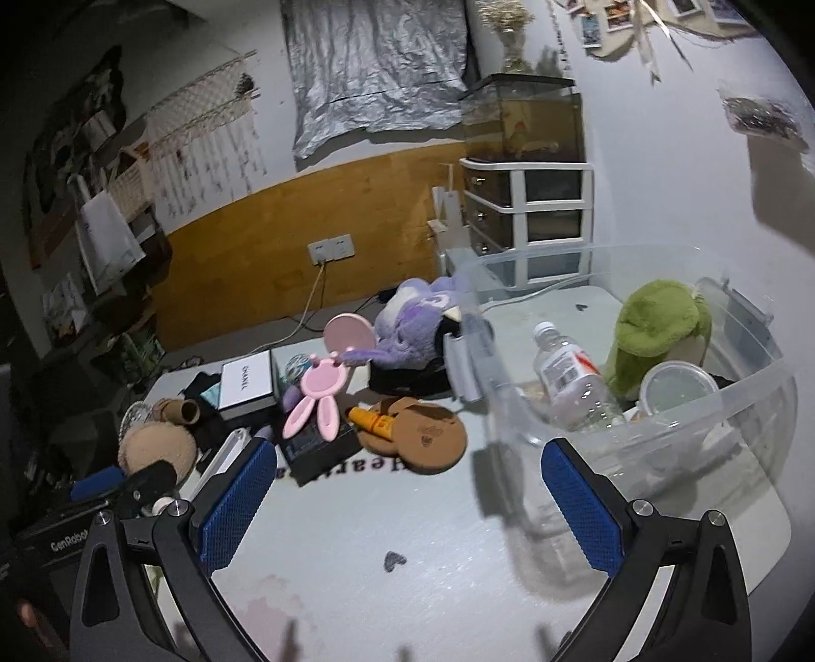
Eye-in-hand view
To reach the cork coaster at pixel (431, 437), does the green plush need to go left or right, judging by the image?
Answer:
left
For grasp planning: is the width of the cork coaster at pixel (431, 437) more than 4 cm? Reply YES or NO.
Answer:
YES
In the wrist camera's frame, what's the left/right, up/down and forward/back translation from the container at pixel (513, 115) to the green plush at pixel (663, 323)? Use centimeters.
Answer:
6.9 right, 42.7 down, 20.7 back
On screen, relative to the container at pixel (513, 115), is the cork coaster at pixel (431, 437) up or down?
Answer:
down
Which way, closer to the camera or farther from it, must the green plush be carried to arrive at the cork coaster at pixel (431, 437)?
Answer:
farther
